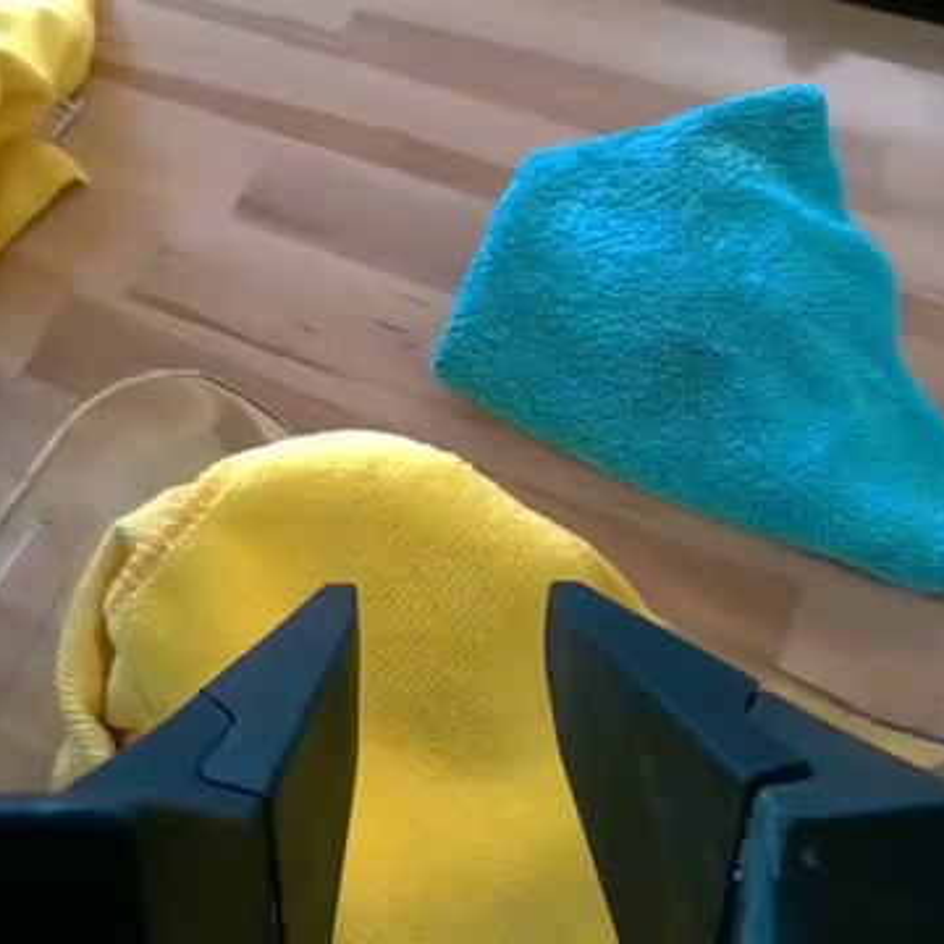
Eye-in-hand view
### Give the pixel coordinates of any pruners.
not in the image

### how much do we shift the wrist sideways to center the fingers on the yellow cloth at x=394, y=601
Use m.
left: 0.008

